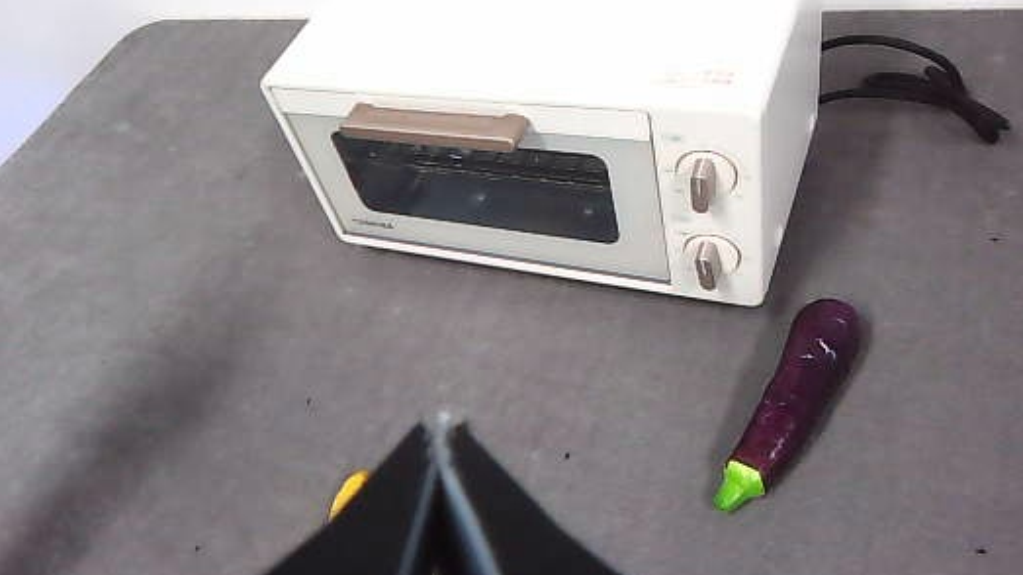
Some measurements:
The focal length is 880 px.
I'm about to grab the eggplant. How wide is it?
roughly 3.6 cm

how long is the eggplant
roughly 14.9 cm

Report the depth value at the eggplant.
roughly 57.4 cm

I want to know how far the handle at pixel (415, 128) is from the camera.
roughly 59.4 cm

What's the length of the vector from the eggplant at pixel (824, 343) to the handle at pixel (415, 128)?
roughly 30.3 cm

